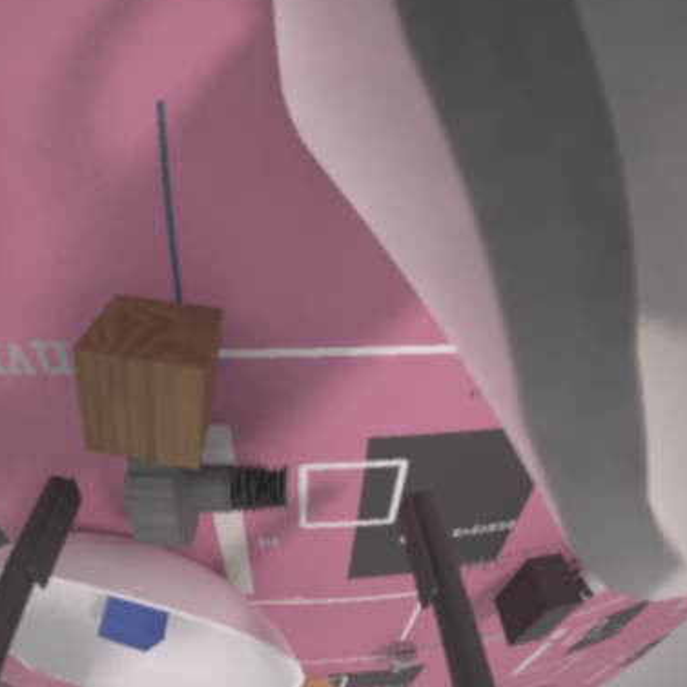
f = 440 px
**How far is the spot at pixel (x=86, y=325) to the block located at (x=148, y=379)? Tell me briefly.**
Just about 43 mm.

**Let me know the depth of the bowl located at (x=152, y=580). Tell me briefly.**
I'd estimate 118 mm.

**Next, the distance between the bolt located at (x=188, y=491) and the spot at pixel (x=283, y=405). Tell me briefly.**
Approximately 40 mm.

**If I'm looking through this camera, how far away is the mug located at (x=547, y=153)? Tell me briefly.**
Roughly 6 mm.

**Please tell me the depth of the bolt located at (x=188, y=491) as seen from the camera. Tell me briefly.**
That's 116 mm.

